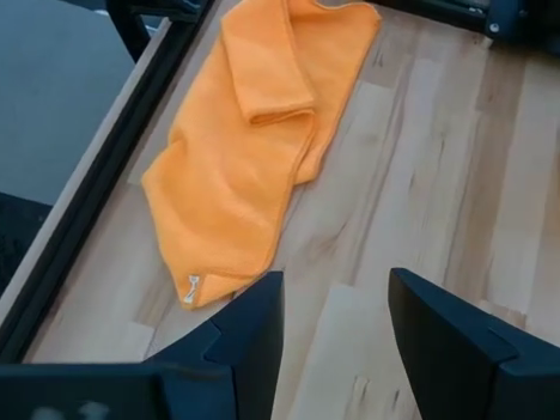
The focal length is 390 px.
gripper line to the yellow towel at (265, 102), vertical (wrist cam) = 3 cm up
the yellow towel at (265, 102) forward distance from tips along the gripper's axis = 30 cm
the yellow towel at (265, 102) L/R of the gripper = left
